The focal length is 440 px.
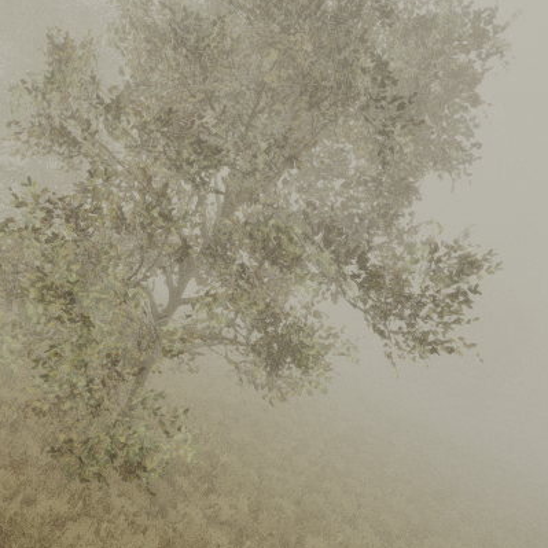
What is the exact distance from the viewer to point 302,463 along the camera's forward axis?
14.2 meters

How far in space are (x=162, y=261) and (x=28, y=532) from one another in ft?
19.1

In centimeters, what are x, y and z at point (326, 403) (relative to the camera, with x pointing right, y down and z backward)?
(266, 690, -2479)

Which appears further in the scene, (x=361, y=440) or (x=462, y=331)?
(x=462, y=331)

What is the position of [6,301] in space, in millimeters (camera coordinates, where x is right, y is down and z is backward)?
(-5475, 545, -8480)

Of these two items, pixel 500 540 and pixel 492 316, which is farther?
pixel 492 316

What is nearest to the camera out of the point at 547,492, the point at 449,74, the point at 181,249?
the point at 181,249

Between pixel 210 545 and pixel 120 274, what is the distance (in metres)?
4.98

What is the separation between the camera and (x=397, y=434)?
27.2 m

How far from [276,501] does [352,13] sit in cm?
978

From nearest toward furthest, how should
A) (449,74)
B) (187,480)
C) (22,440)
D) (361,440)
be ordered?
(22,440) < (449,74) < (187,480) < (361,440)

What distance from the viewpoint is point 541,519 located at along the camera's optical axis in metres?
25.0

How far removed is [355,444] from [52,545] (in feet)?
51.7

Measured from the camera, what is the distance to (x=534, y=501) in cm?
2992

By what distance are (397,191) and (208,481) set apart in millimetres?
7627

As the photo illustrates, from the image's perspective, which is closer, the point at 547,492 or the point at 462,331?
the point at 547,492

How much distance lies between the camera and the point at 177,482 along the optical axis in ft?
30.2

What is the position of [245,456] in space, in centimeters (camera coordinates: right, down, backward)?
(-86, 486, -1214)

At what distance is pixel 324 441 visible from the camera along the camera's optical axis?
18212 millimetres

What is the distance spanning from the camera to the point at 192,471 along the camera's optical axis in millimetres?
9528

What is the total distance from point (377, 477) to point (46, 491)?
496 inches

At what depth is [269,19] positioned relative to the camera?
6.00m
